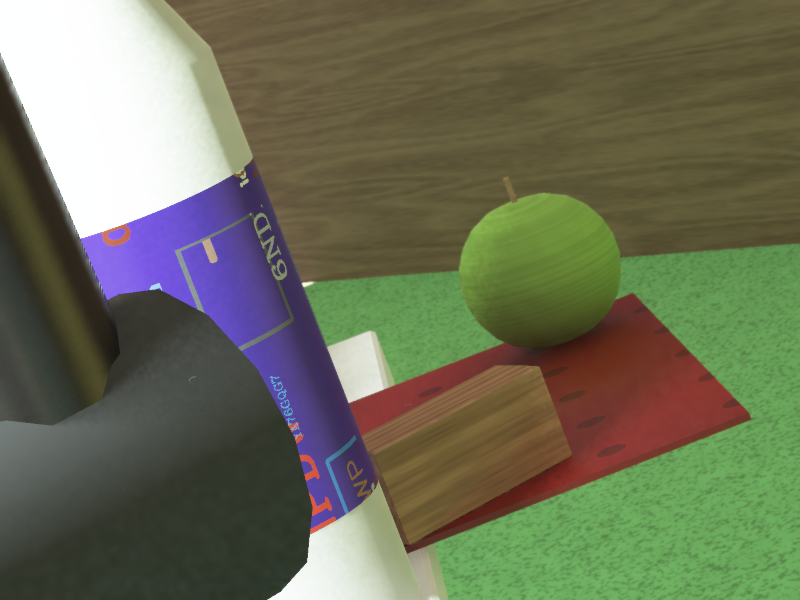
Query: distance from camera to the block seen at (466, 448)?
A: 42.4 inches
B: 116.0 inches
C: 25.6 inches
D: 70.1 inches
Result: A
Query: What's the z-distance of the spot at (181, 350) from the camera?
A: 96.7 inches
B: 171.4 inches
C: 30.8 inches
D: 54.6 inches
Result: C
Query: Identify whichever of the spot at (467, 496) and the spot at (609, 514) lies farther from the camera.
A: the spot at (467, 496)
B: the spot at (609, 514)
Result: B
Query: Give me the range from the camera to the spot at (366, 120).
A: 1667.0 inches
B: 423.5 inches
C: 840.2 inches
D: 213.5 inches
Result: D
Query: Relative to the camera, is the spot at (121, 465) nearer than the spot at (112, 292)?
A: Yes
B: No
Result: A
Query: Find the depth of the spot at (675, 266).
A: 341.8 inches
B: 189.8 inches
Result: B
Query: how far away is the spot at (366, 120) from the block seen at (466, 448)
A: 294.9 inches
B: 100.0 inches
C: 171.7 inches
Result: C
Query: distance from the spot at (675, 266) to the spot at (181, 350)?
A: 506.9 inches
B: 345.2 inches
C: 160.1 inches
D: 235.0 inches
Result: C
